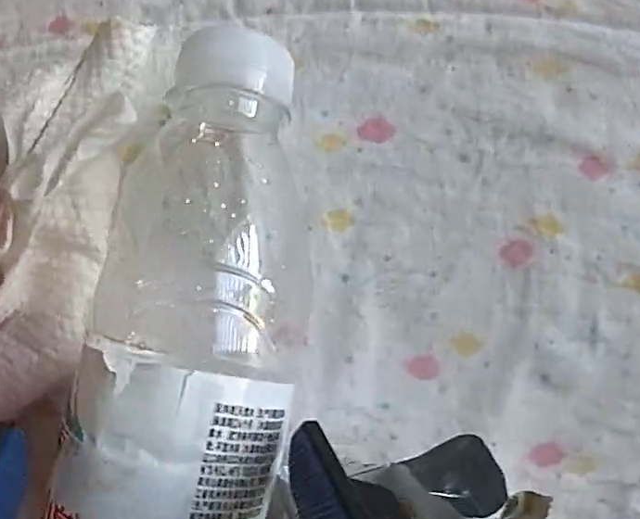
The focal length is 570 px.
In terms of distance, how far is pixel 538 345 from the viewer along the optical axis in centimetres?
16.0

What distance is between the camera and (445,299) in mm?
164

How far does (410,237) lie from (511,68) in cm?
6.3

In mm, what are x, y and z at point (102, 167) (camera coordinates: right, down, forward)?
(-54, -24, 134)

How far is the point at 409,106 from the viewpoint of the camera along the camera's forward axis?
16.8 cm

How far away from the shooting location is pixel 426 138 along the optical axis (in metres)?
0.17

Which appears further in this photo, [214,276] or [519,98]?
[519,98]

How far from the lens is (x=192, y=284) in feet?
0.39

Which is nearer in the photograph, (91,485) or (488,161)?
(91,485)

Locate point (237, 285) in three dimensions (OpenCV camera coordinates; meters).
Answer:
(-0.018, 0.006, 0.122)

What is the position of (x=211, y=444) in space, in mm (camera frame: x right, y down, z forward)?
(-21, 37, 109)

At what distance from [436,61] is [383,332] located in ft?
0.27

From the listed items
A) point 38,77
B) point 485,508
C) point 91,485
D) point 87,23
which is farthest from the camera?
point 87,23

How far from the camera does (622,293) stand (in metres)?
0.16

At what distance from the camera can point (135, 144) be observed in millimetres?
141

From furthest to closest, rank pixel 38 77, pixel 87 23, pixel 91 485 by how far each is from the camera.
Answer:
pixel 87 23
pixel 38 77
pixel 91 485

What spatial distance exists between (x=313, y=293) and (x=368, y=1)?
9.5 centimetres

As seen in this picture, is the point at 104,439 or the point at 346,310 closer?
the point at 104,439

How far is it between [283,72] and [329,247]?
5.2 cm

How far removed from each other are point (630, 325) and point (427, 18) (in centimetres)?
11.1

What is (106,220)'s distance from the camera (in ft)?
0.43

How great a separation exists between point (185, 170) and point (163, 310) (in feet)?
0.11

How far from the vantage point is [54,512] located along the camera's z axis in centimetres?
10.6
